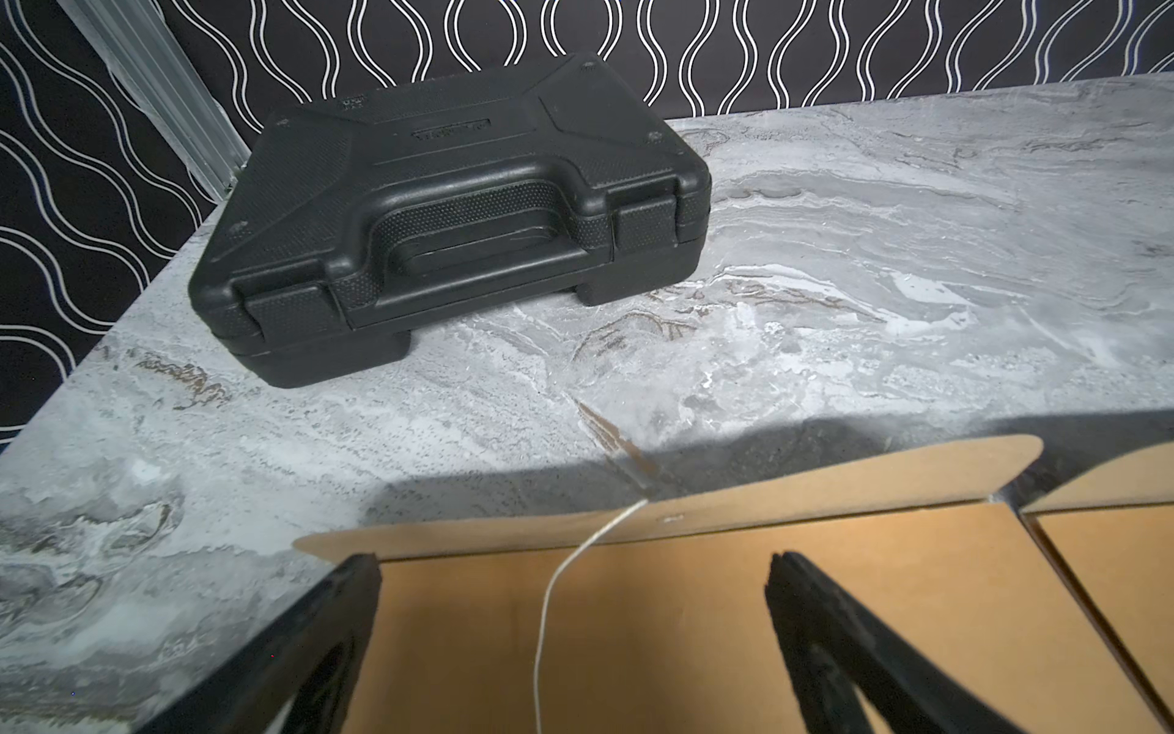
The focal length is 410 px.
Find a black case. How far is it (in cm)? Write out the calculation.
Position in the image: (425, 202)
Endpoints: (193, 274), (682, 141)
Apparent size = sqrt((682 - 193)^2 + (274 - 141)^2) = 507 px
Actual size: about 21.7 cm
Distance from the camera = focal length * actual size / apparent size = 410 * 21.7 / 507 = 17.5 cm
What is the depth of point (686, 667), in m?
0.12
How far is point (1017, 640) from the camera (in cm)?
12.2
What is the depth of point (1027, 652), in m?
0.12
